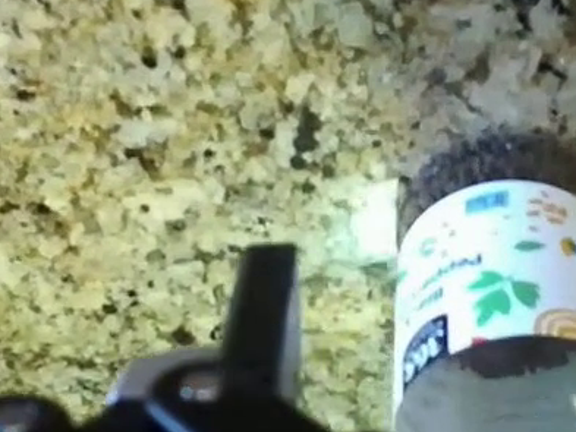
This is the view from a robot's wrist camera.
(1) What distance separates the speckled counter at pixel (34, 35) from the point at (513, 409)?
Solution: approx. 179 millimetres
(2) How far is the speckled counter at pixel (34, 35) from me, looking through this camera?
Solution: approx. 322 millimetres
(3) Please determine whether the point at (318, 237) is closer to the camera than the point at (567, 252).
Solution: no
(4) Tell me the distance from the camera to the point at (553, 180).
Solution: approx. 304 millimetres
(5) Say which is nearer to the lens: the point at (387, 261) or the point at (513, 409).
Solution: the point at (513, 409)
